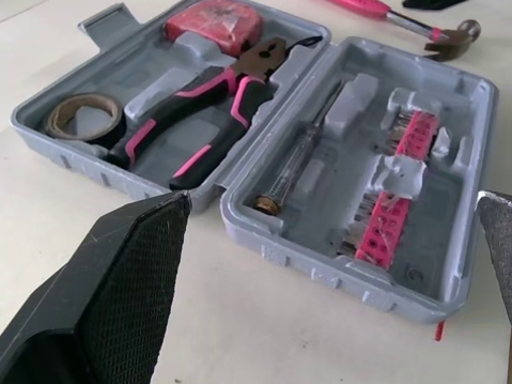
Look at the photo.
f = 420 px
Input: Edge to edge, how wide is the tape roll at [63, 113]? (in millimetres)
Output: 41 mm
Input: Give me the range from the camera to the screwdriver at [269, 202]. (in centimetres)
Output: 21 cm
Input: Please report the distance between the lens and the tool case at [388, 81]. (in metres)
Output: 0.31 m
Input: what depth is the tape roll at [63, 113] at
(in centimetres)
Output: 24 cm
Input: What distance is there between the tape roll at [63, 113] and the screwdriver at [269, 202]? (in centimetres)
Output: 13 cm
